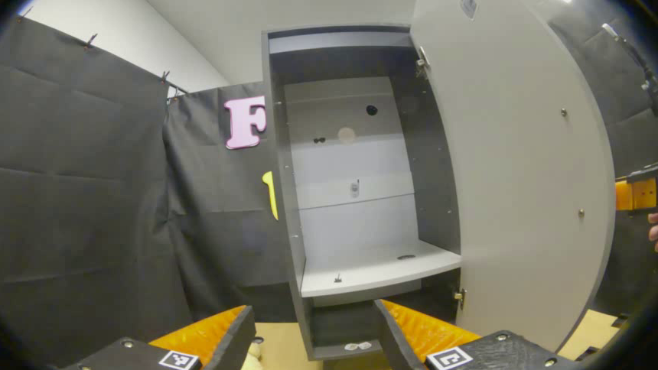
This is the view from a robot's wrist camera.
Q1. Is the surface at (449, 202) nearer to the camera than the surface at (366, 128), or the other way round?
A1. surface at (449, 202)

Q2. Quick one: depth of the surface at (493, 128) in inches? Just the number.
A2. 14.3

Q3. Please report the distance between the lens and the surface at (473, 118). [inches] Just the number.
A3. 16.4

Q4. What's the range from the camera to the surface at (298, 113) in inches? Just the number.
A4. 32.2

Q5. Work out whether the surface at (462, 238) or the surface at (354, 359) is the more distant one.
A5. surface at (354, 359)

Q6. What is the Euclidean distance between the surface at (473, 118) and the surface at (462, 238) in inches? Just the number.
A6. 12.3

Q7. The surface at (298, 113) from the surface at (354, 359), distance in inches? Just the number.
A7. 38.1

